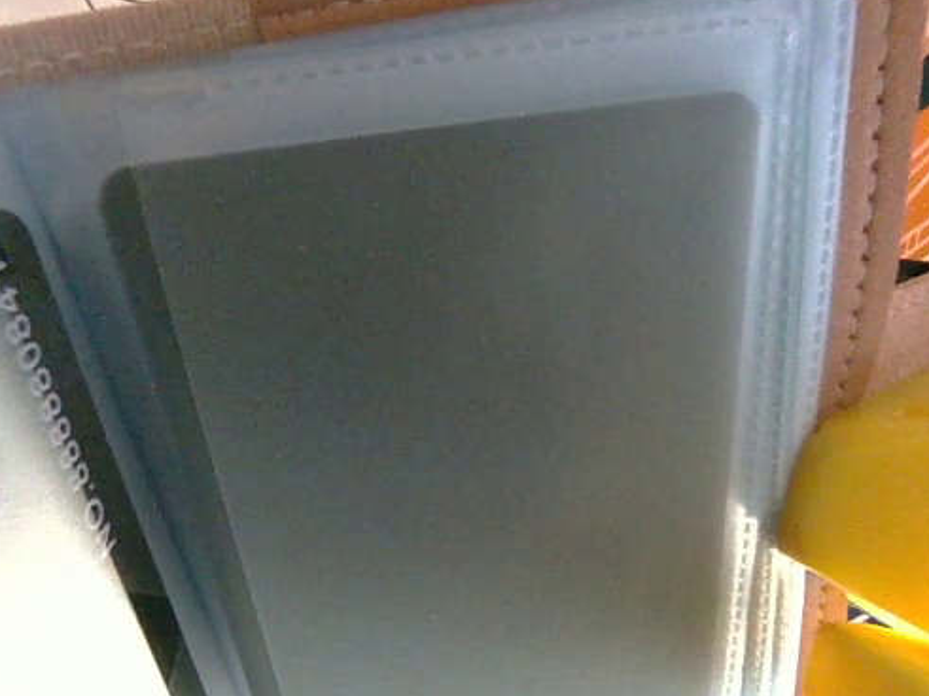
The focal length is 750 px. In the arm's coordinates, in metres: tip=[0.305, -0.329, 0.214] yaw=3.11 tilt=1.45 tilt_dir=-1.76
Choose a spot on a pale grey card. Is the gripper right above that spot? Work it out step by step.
Pale grey card: at (439, 460)
Going straight down, the gripper lands at: (446, 658)
Error right in the image ≈ -0.022 m
Error up in the image ≈ 0.007 m
Image right, in the arm's axes = (cos(yaw), sin(yaw)) = (cos(3.11), sin(3.11)) = (-1.000, 0.032)
Image up, in the arm's axes = (-sin(yaw), cos(yaw)) = (-0.032, -1.000)
Move = error right * image right + error up * image up = -0.022 * (-1.000, 0.032) + 0.007 * (-0.032, -1.000) = (0.022, -0.008) m
New position = tip + move = (0.305, -0.329) + (0.022, -0.008) = (0.327, -0.337) m
Distance to move = sqrt(0.022^2 + (-0.008)^2) = 0.023 m
Lined up (within 0.02 m)? 0.023 >= 0.02, so no
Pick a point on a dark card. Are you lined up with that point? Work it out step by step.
Dark card: at (53, 401)
Going straight down, the gripper lands at: (446, 658)
Error right in the image ≈ -0.054 m
Error up in the image ≈ 0.005 m
Image right, in the arm's axes = (cos(yaw), sin(yaw)) = (cos(3.11), sin(3.11)) = (-1.000, 0.032)
Image up, in the arm's axes = (-sin(yaw), cos(yaw)) = (-0.032, -1.000)
Move = error right * image right + error up * image up = -0.054 * (-1.000, 0.032) + 0.005 * (-0.032, -1.000) = (0.054, -0.007) m
New position = tip + move = (0.305, -0.329) + (0.054, -0.007) = (0.359, -0.336) m
Distance to move = sqrt(0.054^2 + (-0.007)^2) = 0.054 m
Lined up (within 0.02 m)? 0.054 >= 0.02, so no
